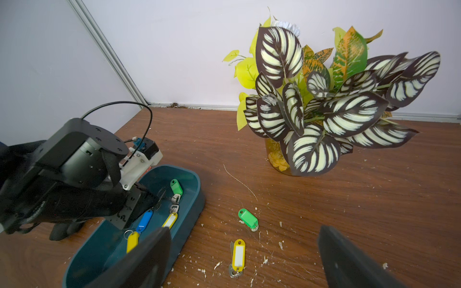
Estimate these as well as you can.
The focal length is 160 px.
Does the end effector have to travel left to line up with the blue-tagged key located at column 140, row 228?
yep
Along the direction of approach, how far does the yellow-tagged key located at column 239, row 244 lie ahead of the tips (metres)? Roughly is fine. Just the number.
0.14
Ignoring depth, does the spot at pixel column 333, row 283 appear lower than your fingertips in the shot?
yep
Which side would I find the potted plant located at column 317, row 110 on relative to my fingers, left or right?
right
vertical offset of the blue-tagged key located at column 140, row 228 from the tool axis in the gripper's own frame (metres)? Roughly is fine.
down: 0.24
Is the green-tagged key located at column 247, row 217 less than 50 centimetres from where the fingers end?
yep
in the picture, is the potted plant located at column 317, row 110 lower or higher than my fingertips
higher
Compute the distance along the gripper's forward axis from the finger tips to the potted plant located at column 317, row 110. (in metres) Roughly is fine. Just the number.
0.13
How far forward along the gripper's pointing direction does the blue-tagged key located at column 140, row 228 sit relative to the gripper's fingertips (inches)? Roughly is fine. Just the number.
7
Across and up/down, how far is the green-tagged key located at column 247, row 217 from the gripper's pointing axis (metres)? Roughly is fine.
right: 0.02 and down: 0.20
